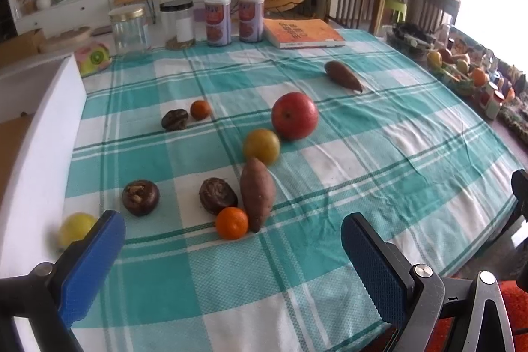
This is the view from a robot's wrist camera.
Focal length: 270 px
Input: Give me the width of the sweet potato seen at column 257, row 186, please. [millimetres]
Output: 37 millimeters
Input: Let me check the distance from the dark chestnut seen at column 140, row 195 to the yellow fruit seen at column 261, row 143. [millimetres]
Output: 155 millimeters
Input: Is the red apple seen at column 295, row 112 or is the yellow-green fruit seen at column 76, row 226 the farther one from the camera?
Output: the red apple
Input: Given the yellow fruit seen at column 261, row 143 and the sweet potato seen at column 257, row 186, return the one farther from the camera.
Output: the yellow fruit
